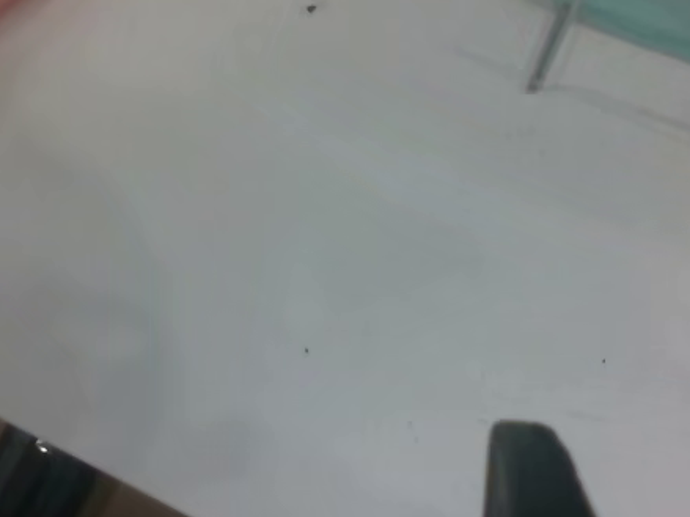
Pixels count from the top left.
What is the depth value of point (577, 453), in cm?
I'd say 40.1 centimetres.
Give me the depth of point (211, 189). Answer in cm.
Estimated at 45.3 centimetres.
Where along the depth axis is point (445, 84), counting from the camera, in cm?
Depth: 45.7 centimetres.
How far off is point (605, 434) from whoever took this picture, in cm?
About 40.2 centimetres.
What's the distance to point (574, 170) from the camera position, in cm?
It's about 43.7 centimetres away.
how far between point (445, 84) and point (546, 406)
Answer in cm.
About 15.7 centimetres, straight-line.
